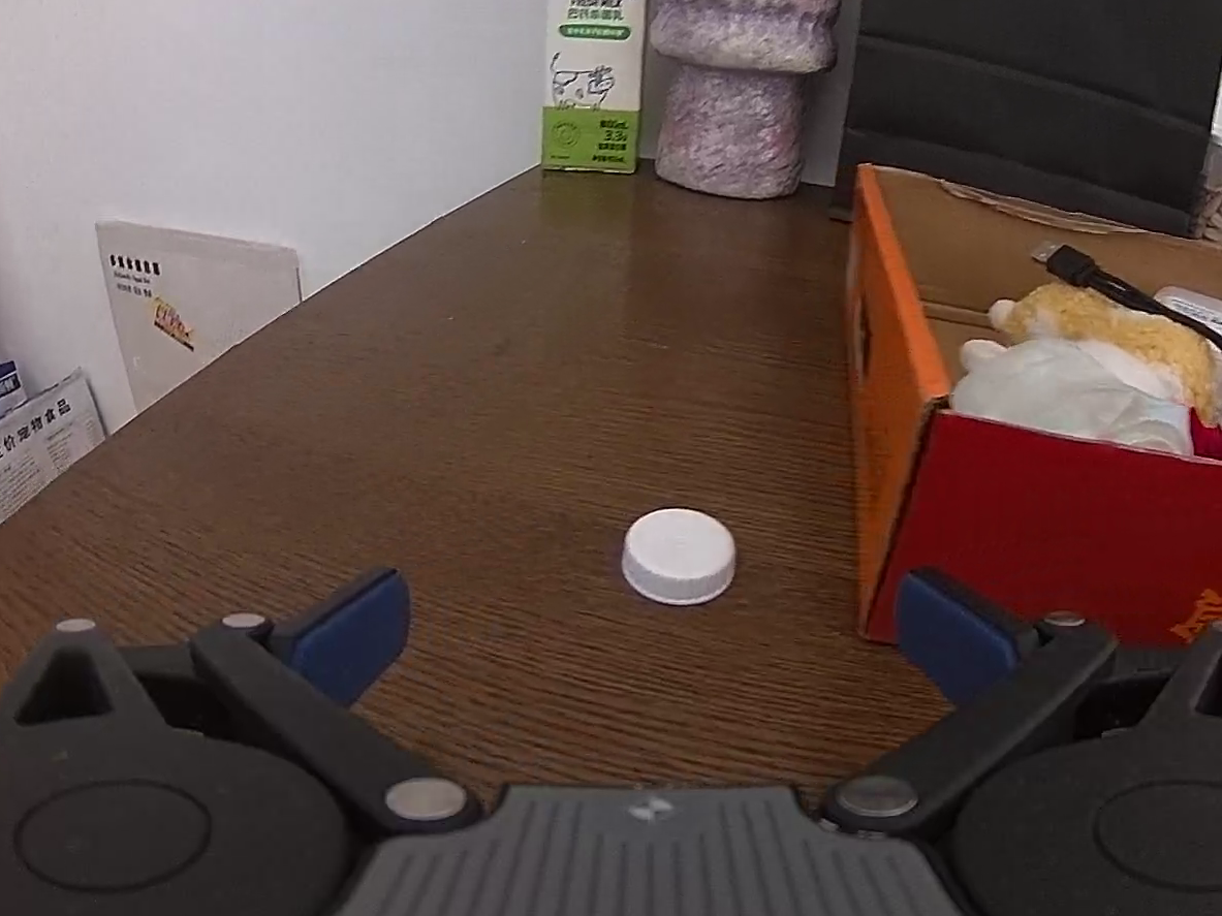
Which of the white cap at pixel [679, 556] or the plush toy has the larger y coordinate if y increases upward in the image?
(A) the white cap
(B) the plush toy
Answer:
B
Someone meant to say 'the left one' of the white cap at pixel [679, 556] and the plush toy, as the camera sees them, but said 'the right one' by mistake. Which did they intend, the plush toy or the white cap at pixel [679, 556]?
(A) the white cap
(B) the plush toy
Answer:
A
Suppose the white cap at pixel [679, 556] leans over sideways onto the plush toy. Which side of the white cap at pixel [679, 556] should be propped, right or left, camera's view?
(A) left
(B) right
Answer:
B
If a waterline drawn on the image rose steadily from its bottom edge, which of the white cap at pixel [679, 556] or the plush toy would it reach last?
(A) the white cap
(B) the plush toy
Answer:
B
